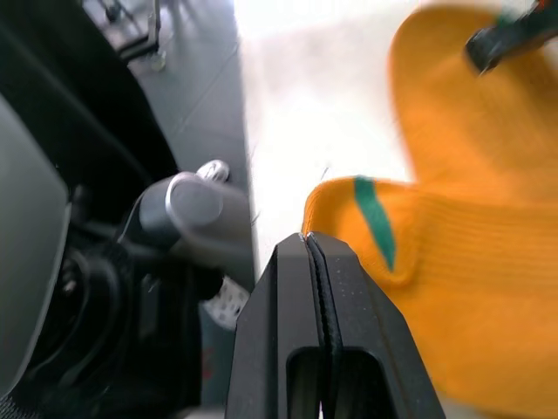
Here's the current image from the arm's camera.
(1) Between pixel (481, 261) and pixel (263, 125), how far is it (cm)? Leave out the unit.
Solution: 14.5
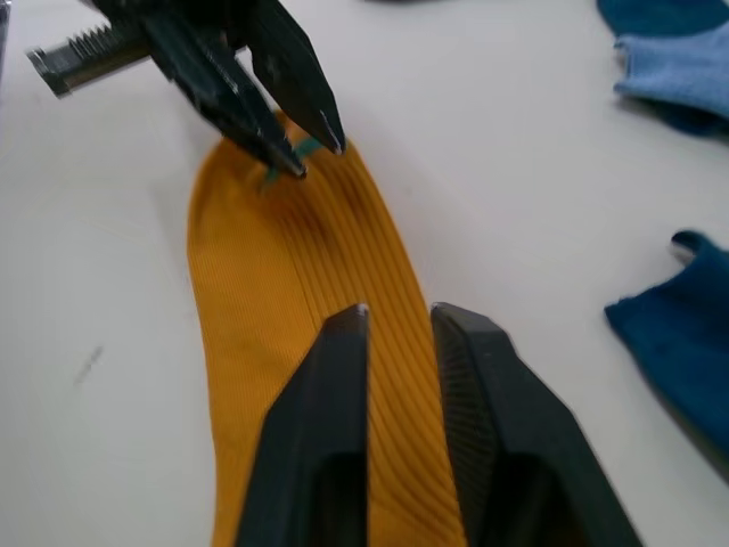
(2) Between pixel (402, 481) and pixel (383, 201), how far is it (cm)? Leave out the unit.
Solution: 10.9
